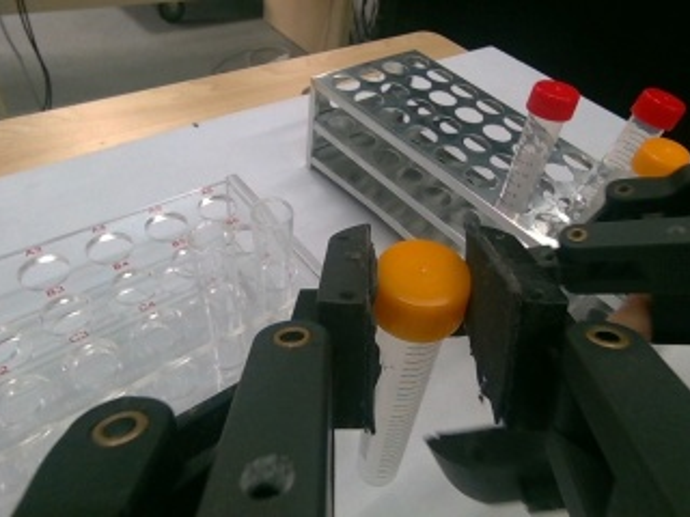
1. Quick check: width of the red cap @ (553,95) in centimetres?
2.0
